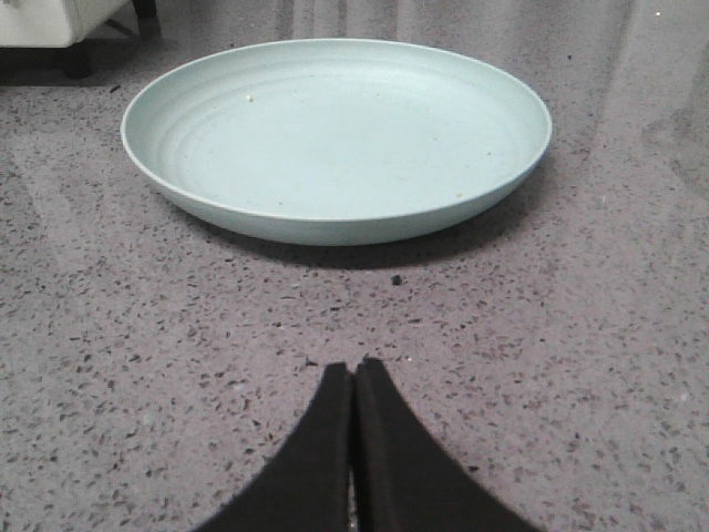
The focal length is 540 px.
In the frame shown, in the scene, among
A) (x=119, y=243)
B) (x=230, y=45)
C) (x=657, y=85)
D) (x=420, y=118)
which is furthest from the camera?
(x=230, y=45)

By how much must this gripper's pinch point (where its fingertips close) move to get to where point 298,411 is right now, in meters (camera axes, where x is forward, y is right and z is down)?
(0.041, -0.018, 0.014)

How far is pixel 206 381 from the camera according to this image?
0.546ft

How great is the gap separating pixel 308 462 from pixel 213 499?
76 mm

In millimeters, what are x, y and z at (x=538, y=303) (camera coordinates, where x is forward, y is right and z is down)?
(194, 64, 17)

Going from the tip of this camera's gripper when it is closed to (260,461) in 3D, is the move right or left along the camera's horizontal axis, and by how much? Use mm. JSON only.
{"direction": "left", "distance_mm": 27}

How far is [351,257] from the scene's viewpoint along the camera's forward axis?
0.214m

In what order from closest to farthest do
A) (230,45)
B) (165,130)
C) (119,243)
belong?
(119,243), (165,130), (230,45)

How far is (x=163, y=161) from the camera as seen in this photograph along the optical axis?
256 mm

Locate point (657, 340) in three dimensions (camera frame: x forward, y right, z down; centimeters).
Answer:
(18.1, 9.9, 2.8)

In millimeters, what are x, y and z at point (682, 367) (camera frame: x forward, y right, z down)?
(172, 102, 35)

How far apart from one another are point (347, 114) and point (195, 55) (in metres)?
0.156

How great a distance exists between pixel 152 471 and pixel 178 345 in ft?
0.144

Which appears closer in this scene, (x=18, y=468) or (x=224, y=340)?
(x=18, y=468)

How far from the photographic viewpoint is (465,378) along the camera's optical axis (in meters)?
0.168

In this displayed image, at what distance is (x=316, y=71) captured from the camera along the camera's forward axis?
1.115ft

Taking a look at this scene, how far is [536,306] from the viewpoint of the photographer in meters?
0.193

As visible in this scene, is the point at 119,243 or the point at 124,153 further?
the point at 124,153

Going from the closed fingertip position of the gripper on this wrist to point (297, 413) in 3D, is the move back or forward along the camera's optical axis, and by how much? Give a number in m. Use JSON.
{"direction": "forward", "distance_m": 0.040}

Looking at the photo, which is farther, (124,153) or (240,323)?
(124,153)

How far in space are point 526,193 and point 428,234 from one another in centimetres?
5.9

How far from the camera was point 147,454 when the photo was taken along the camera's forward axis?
0.483 feet

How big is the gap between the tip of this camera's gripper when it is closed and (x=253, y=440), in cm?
4.9

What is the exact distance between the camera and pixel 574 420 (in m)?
0.157

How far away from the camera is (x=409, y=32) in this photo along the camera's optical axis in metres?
0.446

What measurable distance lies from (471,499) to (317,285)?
0.139 meters
